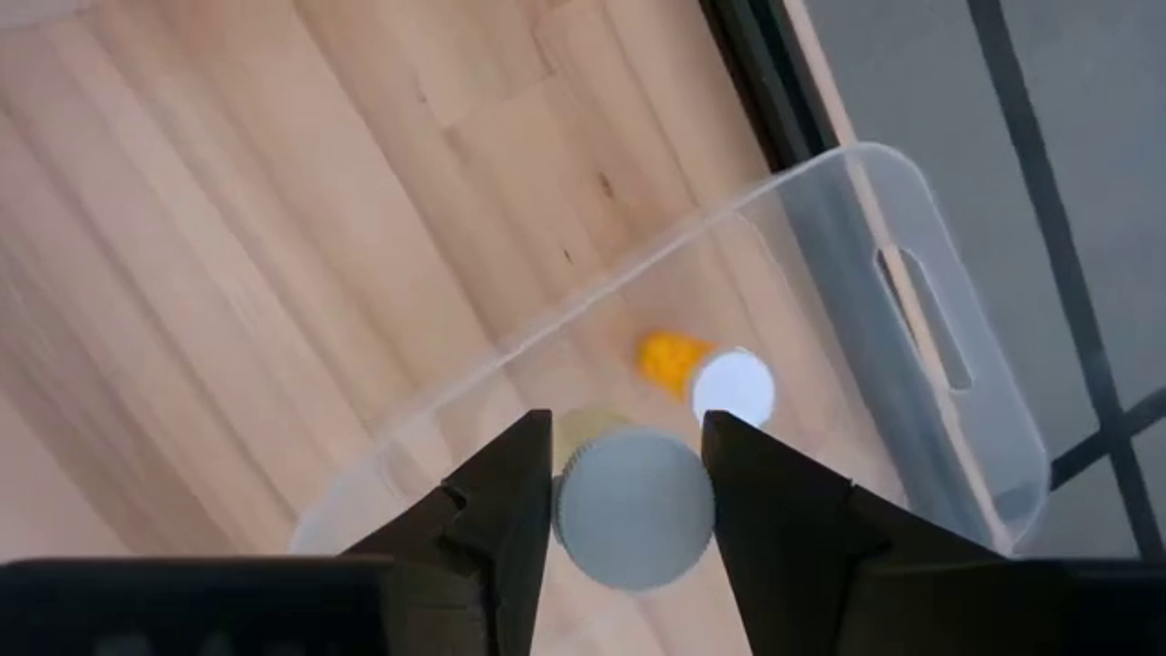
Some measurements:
Measured across, the round white cap at 633,494 comes to two centimetres.
The distance between the camera and the round white cap at 633,494 comes out to nine centimetres.
